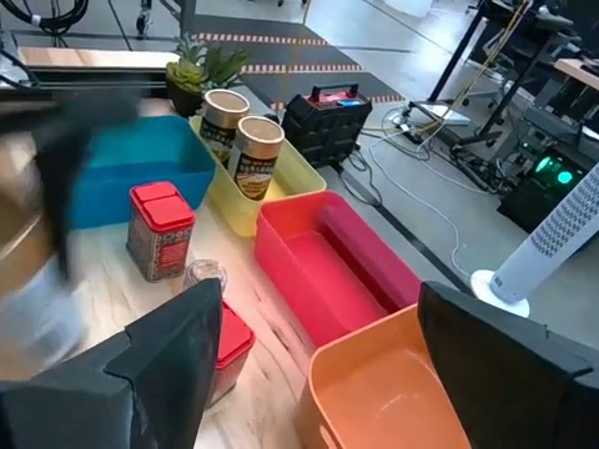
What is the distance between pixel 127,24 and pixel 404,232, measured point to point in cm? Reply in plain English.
It comes to 248.3cm.
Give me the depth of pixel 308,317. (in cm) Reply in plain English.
42.5cm from the camera.
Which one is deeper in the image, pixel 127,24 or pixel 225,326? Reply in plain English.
Farther: pixel 127,24
